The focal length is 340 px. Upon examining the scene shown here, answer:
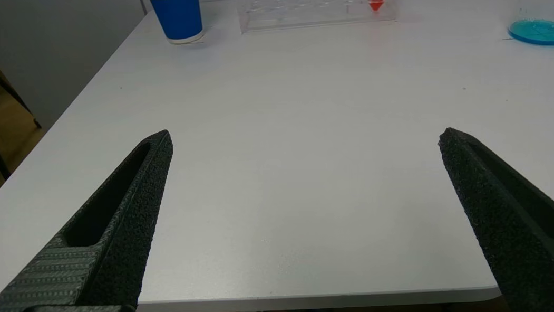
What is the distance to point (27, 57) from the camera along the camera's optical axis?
849 millimetres

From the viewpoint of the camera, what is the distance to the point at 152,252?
0.250 m

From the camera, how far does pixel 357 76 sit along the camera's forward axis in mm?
395

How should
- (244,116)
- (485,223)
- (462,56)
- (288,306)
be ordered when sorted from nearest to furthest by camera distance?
(485,223)
(288,306)
(244,116)
(462,56)

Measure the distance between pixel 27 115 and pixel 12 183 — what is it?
6.473ft

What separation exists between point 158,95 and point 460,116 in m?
0.336

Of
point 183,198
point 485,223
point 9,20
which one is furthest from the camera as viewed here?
point 9,20

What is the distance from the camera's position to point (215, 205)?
278 mm

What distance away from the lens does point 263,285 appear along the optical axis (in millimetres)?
224

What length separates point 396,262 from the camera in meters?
0.223

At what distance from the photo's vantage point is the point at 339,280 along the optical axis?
0.220 metres

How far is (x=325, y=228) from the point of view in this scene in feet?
0.817

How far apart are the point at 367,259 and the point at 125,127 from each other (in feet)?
0.944

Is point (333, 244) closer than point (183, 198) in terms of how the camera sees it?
Yes

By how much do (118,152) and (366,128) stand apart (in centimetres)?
24.7

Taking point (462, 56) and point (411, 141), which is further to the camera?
point (462, 56)

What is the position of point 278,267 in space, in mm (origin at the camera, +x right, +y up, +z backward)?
(1, -76, -231)

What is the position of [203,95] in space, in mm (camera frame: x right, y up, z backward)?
(-86, 71, -402)

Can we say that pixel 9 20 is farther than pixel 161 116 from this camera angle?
Yes

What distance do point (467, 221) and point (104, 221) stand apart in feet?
0.778

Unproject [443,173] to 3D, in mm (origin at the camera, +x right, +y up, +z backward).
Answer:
(135, -15, -273)

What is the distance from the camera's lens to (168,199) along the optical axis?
0.947 ft

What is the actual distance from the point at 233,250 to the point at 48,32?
0.822 metres
